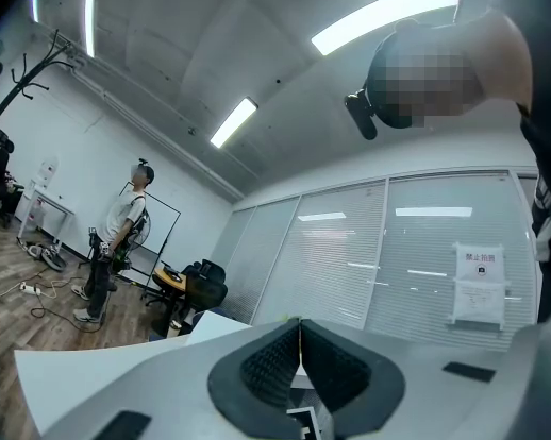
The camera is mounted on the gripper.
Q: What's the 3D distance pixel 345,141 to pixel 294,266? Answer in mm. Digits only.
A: 2118
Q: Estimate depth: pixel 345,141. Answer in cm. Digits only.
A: 235.5
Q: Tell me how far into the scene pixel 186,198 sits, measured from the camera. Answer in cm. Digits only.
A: 391.4
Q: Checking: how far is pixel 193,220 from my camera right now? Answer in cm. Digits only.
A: 397.7
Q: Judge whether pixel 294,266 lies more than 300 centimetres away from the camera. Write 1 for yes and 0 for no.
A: 0
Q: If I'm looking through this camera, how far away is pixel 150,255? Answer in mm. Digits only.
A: 3288
